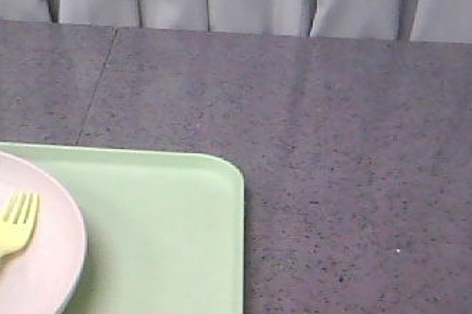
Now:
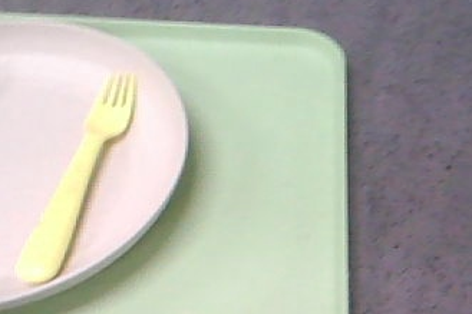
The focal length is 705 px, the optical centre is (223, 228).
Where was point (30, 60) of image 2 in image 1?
out of view
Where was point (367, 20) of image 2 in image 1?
[266, 149]
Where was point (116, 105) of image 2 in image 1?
[18, 222]
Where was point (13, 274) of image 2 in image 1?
out of view
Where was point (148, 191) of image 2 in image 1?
[43, 304]
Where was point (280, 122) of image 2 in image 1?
[181, 238]
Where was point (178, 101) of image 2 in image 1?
[78, 215]
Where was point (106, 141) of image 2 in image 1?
[4, 256]
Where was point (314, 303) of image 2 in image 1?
out of view
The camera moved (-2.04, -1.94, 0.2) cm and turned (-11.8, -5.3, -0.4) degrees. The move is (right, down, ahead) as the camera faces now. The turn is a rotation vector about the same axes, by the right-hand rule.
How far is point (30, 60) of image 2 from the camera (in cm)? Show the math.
Match in image 1: out of view, so can't triangulate
Depth by eye ≈ 46.8 cm
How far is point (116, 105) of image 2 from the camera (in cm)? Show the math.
Match in image 1: (18, 222)
Lens distortion: small
Corrected for the turn = (18, 222) rotated by (11.8, 5.3, 0.4) degrees = (84, 75)
Disparity in x = 84 − 116 = -32 px
Pixels from centre = 84 − 223 = -139 px
Depth = (focal length × move right − pixels from centre × move ahead) ÷ disparity = (705 × (-2.04) − (-139) × 0.2) ÷ (-32) = (-1438.2 − (-27.8)) ÷ (-32) = -1410.4 ÷ (-32) = 44.1 cm
